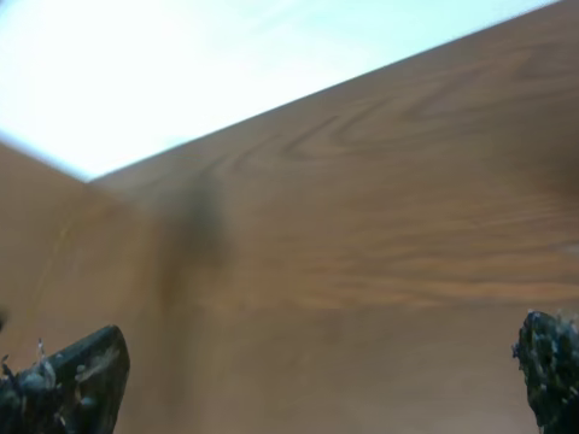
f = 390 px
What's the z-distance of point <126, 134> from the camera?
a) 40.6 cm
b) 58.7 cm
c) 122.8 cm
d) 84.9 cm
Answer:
d
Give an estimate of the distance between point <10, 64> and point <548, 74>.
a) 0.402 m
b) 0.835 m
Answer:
b
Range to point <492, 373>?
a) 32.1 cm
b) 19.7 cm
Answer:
a
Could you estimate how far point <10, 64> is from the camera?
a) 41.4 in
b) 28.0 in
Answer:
b
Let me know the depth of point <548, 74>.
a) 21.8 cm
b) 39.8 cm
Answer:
b
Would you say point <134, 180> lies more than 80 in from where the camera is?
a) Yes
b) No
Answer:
b
